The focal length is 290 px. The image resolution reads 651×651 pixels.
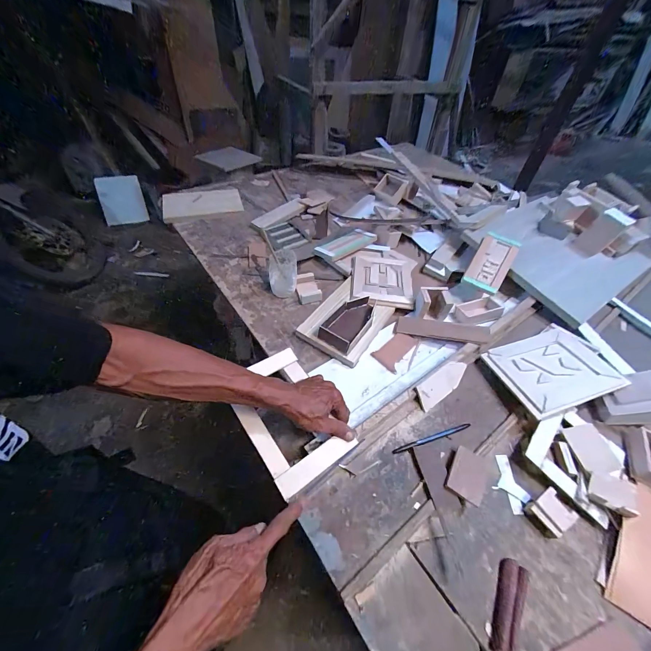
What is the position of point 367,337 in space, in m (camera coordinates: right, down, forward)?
(0.089, 0.026, 0.615)

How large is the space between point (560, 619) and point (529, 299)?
1.861 feet

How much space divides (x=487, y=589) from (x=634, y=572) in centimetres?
20.7

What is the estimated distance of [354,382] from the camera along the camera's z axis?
572 millimetres

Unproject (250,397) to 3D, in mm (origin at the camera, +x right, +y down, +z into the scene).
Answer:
(-102, 98, 397)

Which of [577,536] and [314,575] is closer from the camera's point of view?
[577,536]

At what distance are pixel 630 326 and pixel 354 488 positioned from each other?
754mm

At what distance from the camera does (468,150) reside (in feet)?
7.63

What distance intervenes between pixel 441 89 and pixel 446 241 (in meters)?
1.64

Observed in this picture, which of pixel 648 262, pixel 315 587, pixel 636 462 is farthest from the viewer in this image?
pixel 315 587

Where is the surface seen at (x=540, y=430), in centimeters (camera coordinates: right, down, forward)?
(35.9, 17.5, 48.8)

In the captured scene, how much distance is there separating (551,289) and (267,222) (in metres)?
0.76

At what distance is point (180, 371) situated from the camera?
342 millimetres

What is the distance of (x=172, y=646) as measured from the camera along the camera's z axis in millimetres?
245

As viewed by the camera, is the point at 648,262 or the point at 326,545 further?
the point at 648,262

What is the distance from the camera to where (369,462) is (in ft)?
1.53

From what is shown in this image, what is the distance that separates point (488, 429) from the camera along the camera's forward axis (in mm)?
512

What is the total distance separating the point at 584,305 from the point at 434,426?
1.564ft

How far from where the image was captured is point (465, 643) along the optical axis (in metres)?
0.35

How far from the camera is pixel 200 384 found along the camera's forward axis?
1.166 ft

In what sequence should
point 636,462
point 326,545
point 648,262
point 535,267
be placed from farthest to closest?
point 648,262
point 535,267
point 636,462
point 326,545

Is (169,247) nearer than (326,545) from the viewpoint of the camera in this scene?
No

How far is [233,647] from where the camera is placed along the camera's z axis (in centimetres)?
84.2
